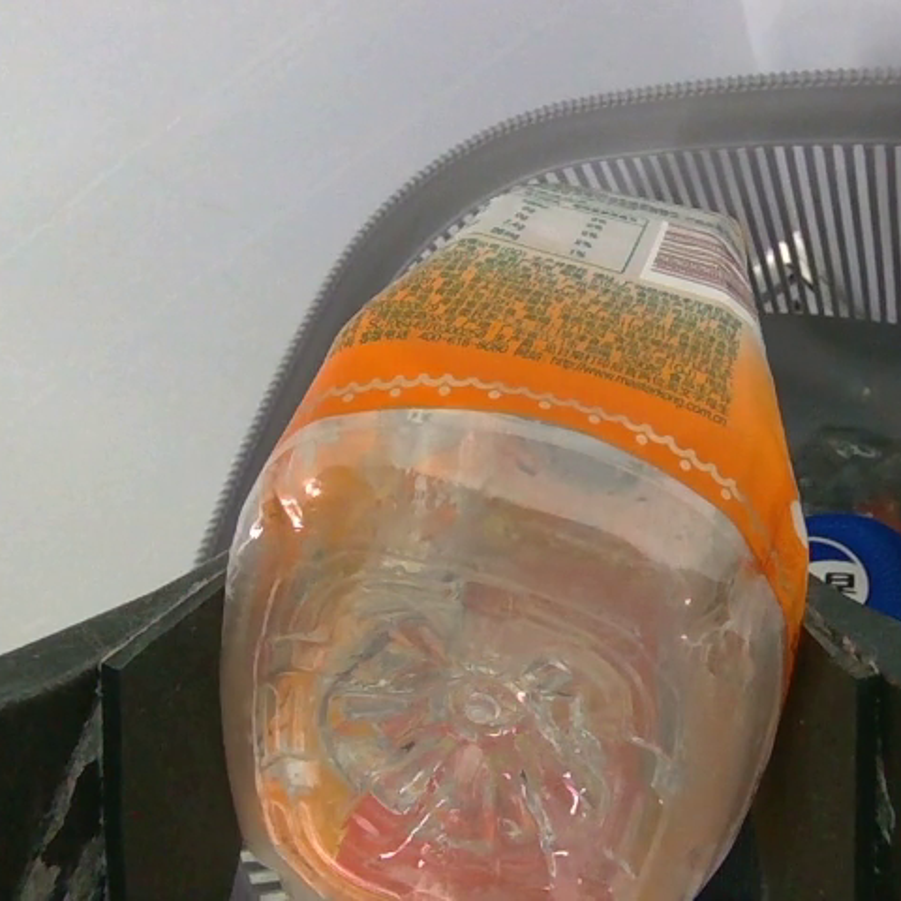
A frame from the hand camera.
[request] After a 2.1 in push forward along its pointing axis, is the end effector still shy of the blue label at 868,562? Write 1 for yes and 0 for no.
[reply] 1
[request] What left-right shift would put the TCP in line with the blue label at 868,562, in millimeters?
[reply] The arm's lateral step to align the jaws with the blue label at 868,562 is 121 mm to the right.
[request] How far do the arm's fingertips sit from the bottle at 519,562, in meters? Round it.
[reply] The straight-line distance between the gripper tips and the bottle at 519,562 is 0.05 m.
